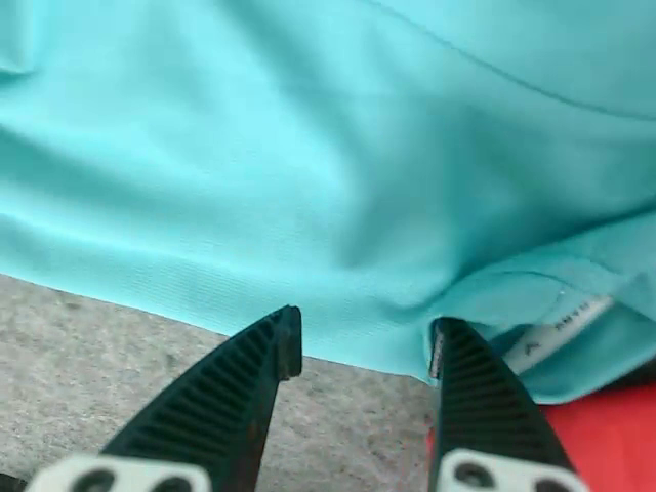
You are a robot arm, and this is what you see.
<question>Of the surface at (506, 452) and the surface at (298, 167), which lies nearer to the camera?</question>
<answer>the surface at (506, 452)</answer>
<question>Can you measure the surface at (305, 209) to the surface at (298, 167)?</question>
<answer>1.3cm</answer>
<question>What is the distance between the camera and the surface at (319, 99)?</question>
<answer>12.7cm</answer>
<question>How far does the camera sit from the surface at (197, 105)?</question>
<answer>13.1cm</answer>
<question>Check which of the surface at (547, 214) and the surface at (324, 440) is farther from the camera.</question>
<answer>the surface at (324, 440)</answer>
<question>Where along the depth axis is the surface at (305, 209), counting from the camera?</question>
<answer>14.2cm</answer>
